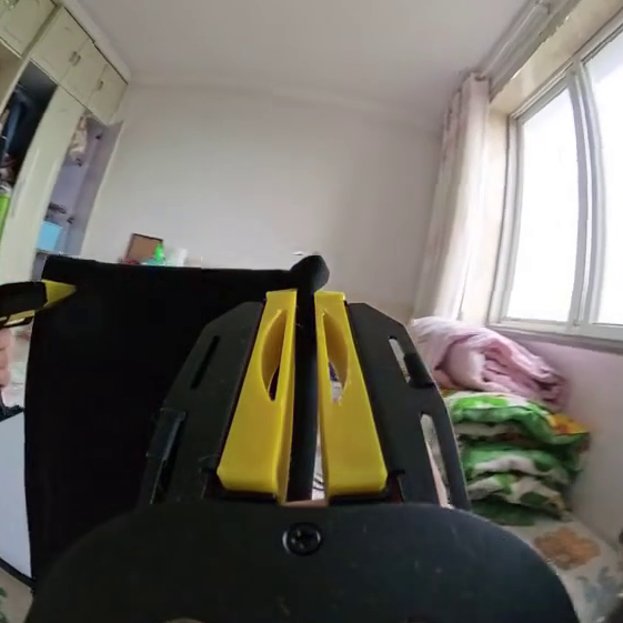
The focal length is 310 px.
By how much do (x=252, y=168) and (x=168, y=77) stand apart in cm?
338.5

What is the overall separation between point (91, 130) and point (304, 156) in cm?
463.2

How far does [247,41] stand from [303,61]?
1.152m

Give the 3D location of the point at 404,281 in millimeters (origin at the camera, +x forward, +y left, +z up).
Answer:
(5477, -1675, 530)

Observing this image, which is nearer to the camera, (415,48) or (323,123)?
(415,48)

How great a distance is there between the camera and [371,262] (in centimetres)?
548.5

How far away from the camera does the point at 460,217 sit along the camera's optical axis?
4062mm

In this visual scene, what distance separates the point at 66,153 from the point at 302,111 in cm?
487.5

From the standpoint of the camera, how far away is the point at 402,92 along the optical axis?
501.6cm

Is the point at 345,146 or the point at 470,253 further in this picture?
the point at 345,146

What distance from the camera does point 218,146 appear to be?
18.031 feet

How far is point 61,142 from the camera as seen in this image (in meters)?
4.242

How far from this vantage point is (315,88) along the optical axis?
5.447 meters

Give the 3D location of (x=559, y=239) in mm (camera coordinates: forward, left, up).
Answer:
(2659, -2625, 739)

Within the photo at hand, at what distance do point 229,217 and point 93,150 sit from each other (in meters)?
3.584

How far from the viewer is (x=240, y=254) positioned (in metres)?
5.478

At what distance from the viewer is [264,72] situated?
5.220m

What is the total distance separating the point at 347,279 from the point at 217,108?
4.461 metres

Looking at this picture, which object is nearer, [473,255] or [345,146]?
[473,255]

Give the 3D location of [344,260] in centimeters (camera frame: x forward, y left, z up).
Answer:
(549.0, -58.9, 90.0)

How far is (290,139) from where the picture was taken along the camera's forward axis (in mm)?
5510
